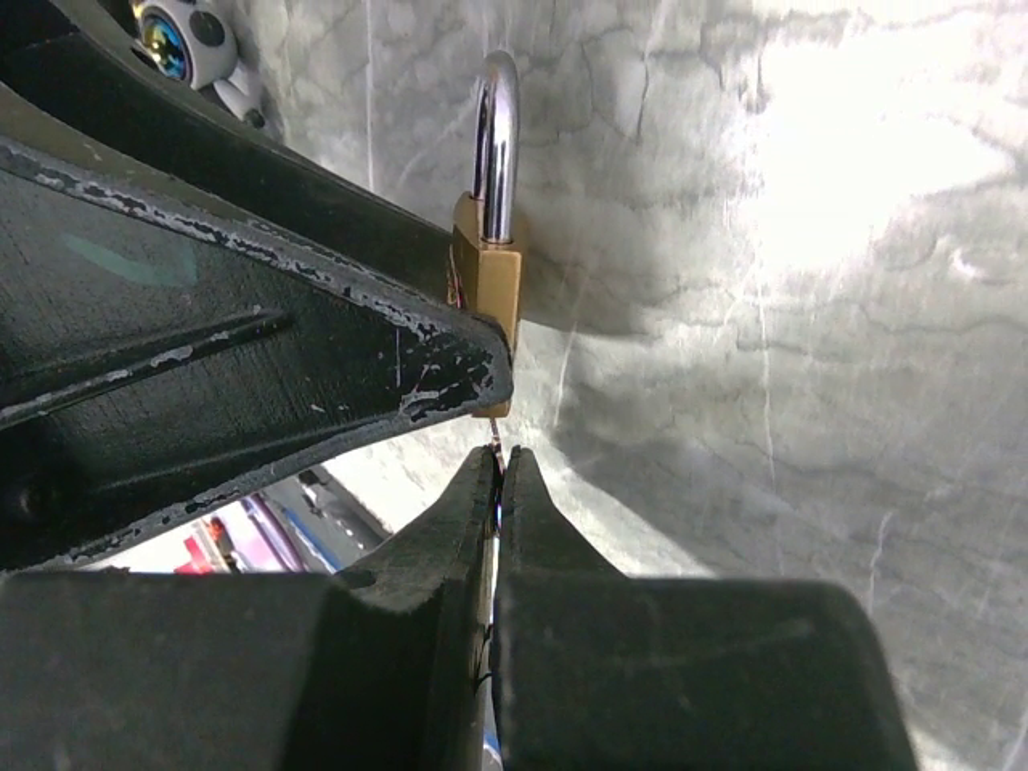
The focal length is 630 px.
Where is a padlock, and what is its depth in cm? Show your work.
Location: (490, 232)
Edges: (486, 314), (499, 52)
Span in the image = sqrt((499 - 486)^2 + (314 - 52)^2) = 262 px
Physical span ≈ 3.9 cm
Distance = focal length * physical span / span in the image = 630 * 3.9 / 262 = 9.4 cm
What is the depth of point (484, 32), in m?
0.114
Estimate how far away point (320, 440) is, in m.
0.100
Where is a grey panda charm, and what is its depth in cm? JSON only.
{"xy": [187, 39], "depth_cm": 17.6}
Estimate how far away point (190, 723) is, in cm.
2.9
